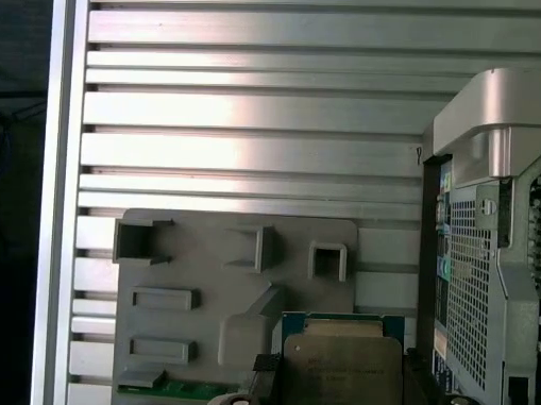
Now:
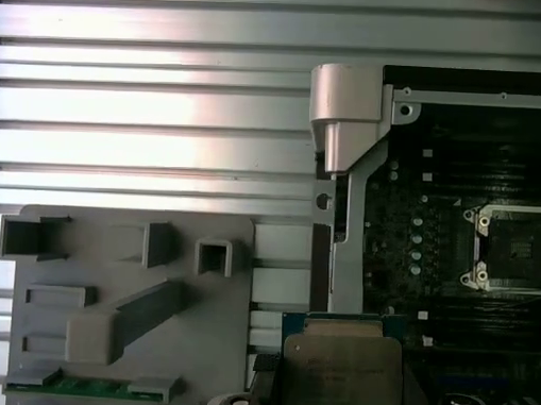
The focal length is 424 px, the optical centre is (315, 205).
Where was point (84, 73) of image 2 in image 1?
[184, 78]
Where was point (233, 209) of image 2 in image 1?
[333, 213]
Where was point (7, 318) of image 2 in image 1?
[111, 320]
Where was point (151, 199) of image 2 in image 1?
[252, 202]
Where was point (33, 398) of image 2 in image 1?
[140, 400]
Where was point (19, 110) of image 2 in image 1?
[120, 114]
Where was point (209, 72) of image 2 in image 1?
[310, 76]
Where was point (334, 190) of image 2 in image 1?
[497, 196]
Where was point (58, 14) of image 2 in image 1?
[159, 19]
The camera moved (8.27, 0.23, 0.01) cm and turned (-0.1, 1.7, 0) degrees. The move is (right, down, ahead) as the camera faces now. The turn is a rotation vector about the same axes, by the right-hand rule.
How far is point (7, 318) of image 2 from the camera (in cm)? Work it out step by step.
Match in image 1: (111, 320)
Lens distortion: small
Without the rotation = (111, 320) rotated by (0.1, -1.7, 0) degrees = (95, 321)
Disparity in x = 95 - 7 = 88 px
Pixels from centre = 95 - 315 = -220 px
Depth = (focal length * move right - pixels from centre * move ahead) / disparity = (424 * 8.27 - (-220) * 0.01) / 88 = (3506.48 - (-2.2)) / 88 = 3508.68 / 88 = 39.9 cm
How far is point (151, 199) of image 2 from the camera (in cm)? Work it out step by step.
Match in image 1: (252, 202)
Lens distortion: small
Without the rotation = (252, 202) rotated by (0.1, -1.7, 0) degrees = (239, 201)
Disparity in x = 239 - 151 = 88 px
Pixels from centre = 239 - 315 = -76 px
Depth = (focal length * move right - pixels from centre * move ahead) / disparity = (424 * 8.27 - (-76) * 0.01) / 88 = (3506.48 - (-0.76)) / 88 = 3507.24 / 88 = 39.9 cm
